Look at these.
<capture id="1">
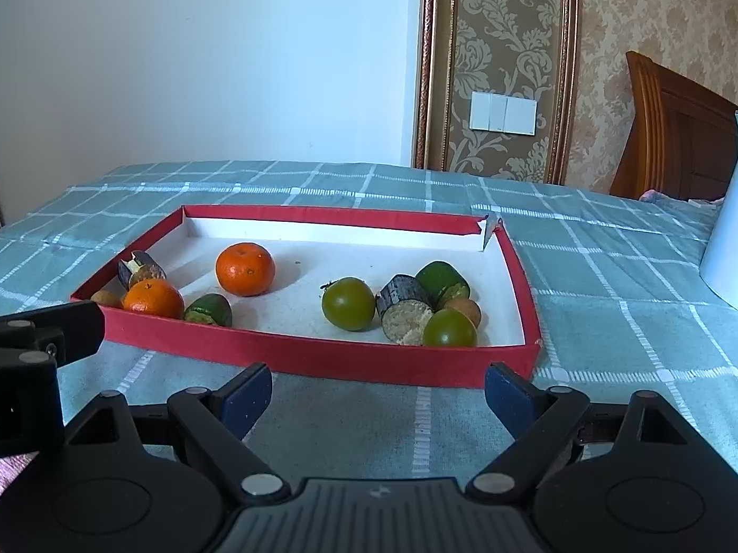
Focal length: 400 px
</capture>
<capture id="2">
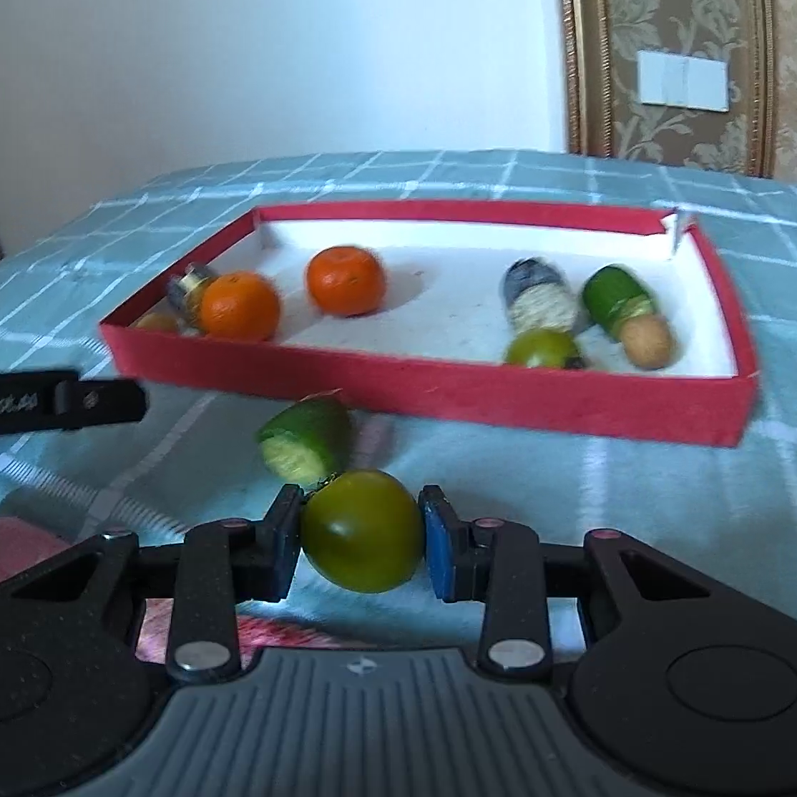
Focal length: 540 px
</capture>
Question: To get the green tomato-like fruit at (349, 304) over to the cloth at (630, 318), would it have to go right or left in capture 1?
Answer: right

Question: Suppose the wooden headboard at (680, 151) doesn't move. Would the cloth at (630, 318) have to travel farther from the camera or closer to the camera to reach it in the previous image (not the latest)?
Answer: farther

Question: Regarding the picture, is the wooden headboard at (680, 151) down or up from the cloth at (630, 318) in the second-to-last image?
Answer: up

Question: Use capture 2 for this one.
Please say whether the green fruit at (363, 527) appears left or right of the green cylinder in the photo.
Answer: left

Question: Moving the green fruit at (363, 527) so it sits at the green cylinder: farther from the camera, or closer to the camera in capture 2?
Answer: farther

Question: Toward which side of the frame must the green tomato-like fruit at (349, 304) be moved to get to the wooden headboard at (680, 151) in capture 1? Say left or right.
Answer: right

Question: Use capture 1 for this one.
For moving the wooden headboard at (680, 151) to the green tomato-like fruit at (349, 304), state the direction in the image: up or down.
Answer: down

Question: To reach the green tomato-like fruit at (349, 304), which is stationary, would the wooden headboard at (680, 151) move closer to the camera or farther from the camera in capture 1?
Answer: closer

